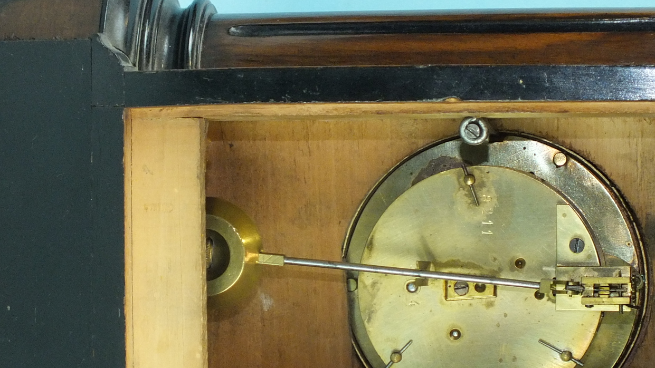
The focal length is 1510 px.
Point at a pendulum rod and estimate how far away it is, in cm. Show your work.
Pixel: (394, 270)
Edges: (257, 258), (582, 289)
Span in the image = sqrt((582 - 257)**2 + (289 - 258)**2) = 326 px
Actual span ~ 13.0 cm
Distance from the camera = focal length * actual span / span in the image = 1510 * 13.0 / 326 = 60.2 cm
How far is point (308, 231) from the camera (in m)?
0.628
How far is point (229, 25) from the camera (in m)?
0.568
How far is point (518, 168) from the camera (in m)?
0.602
